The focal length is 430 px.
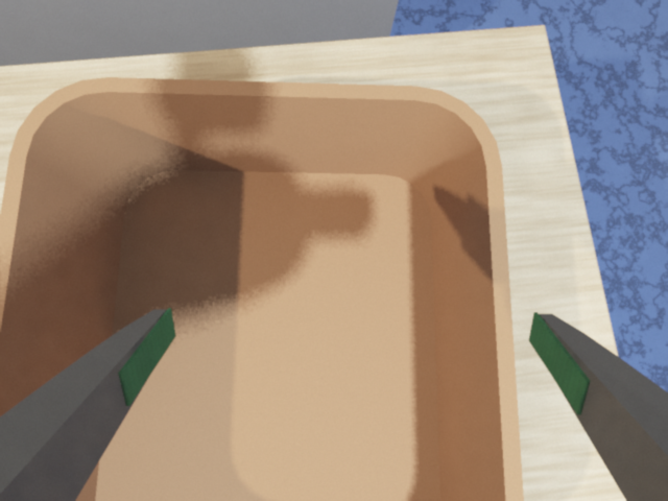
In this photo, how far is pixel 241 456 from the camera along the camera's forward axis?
224 mm

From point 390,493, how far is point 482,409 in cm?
8.8

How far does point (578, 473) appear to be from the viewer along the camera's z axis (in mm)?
231

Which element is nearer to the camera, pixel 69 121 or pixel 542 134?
pixel 69 121

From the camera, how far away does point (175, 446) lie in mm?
223

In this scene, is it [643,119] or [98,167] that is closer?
[98,167]

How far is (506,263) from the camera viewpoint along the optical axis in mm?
161

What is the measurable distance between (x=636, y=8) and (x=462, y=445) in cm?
136.5

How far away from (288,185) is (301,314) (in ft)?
0.245

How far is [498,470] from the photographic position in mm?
153

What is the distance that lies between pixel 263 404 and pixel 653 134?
1.210m

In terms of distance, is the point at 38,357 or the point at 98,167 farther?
the point at 98,167

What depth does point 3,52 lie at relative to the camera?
69.6cm

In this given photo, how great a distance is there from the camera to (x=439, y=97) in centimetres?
17.3

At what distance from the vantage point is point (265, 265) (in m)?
0.242

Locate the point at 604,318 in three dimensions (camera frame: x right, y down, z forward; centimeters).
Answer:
(15.4, 3.9, 24.6)

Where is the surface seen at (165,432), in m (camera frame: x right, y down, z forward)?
(-0.087, 0.094, 0.224)

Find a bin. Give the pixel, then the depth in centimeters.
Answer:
[271, 286], 24.0 centimeters
